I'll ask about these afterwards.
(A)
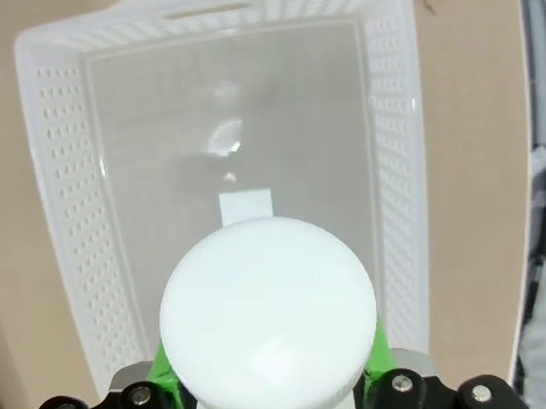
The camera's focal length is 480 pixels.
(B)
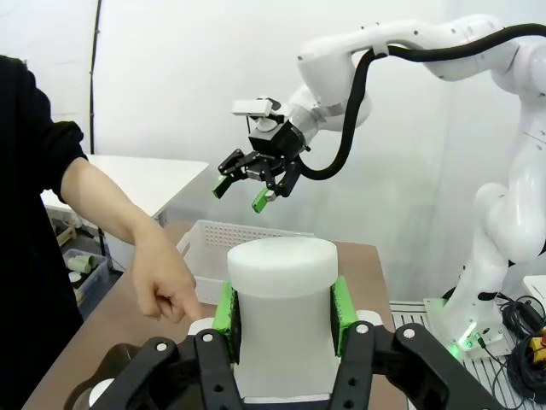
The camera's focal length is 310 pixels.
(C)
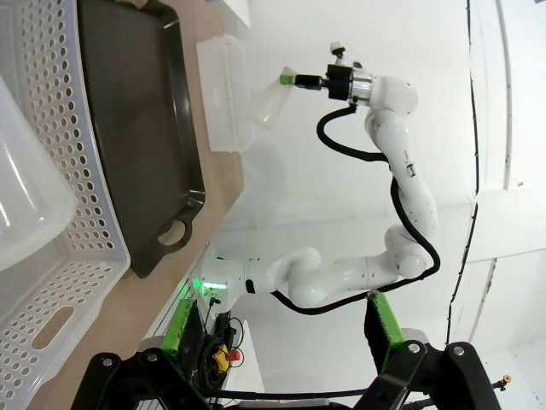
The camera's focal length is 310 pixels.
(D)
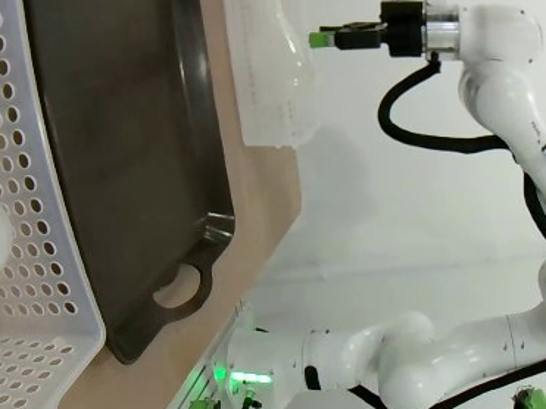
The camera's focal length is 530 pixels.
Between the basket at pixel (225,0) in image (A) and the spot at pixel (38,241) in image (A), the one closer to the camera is the basket at pixel (225,0) in image (A).
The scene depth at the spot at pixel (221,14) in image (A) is 10.2 inches.
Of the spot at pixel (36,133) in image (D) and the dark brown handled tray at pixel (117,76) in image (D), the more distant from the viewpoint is the dark brown handled tray at pixel (117,76) in image (D).
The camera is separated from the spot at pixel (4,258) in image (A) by 13.1 inches.
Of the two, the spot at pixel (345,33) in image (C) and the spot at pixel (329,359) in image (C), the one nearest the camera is the spot at pixel (345,33) in image (C).
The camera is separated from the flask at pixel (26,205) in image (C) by 5.8 inches.
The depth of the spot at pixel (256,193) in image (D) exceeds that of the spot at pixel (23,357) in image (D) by 21.0 inches.
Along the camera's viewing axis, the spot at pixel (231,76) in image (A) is 12.0 inches out.
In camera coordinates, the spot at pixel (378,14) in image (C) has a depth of 51.7 inches.
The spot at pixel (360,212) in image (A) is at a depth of 13.0 inches.
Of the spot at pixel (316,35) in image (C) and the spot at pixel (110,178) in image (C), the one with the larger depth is the spot at pixel (316,35) in image (C).
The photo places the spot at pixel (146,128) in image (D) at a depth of 19.3 inches.
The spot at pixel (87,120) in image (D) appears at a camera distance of 15.6 inches.
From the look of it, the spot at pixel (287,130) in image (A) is 12.4 inches from the camera.
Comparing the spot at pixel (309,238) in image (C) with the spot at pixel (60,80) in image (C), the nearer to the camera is the spot at pixel (60,80) in image (C).
